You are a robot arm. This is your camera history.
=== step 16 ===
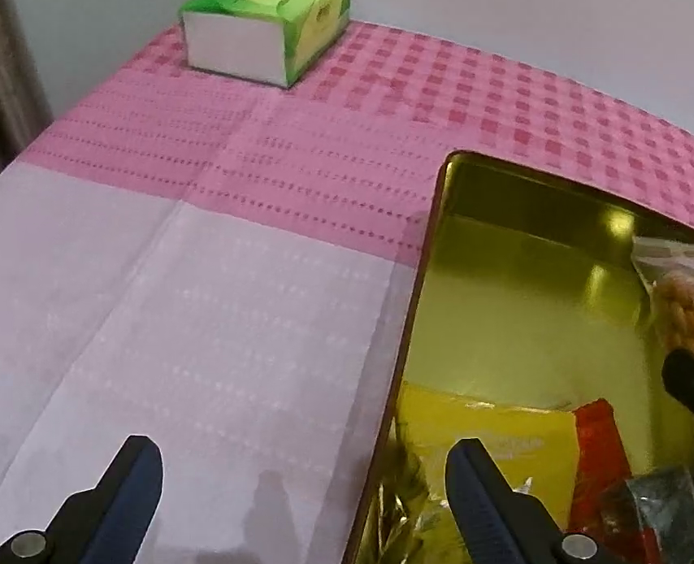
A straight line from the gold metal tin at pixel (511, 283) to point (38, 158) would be 0.322 meters long.
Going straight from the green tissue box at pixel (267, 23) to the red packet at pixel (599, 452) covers 0.337 meters.
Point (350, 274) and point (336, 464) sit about 0.100 meters from each other.
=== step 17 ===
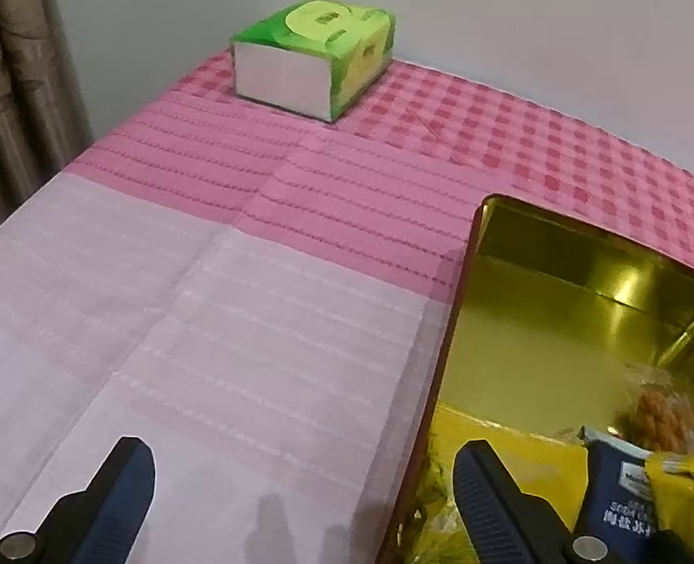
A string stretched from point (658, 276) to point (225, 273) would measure 0.257 meters.
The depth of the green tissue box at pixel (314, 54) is 0.350 meters.
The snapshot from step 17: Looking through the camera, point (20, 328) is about 0.235 meters away.
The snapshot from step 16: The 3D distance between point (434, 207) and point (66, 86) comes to 0.691 meters.
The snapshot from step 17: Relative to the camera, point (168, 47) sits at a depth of 0.585 meters.
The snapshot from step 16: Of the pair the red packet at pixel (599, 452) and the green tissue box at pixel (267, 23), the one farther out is the green tissue box.
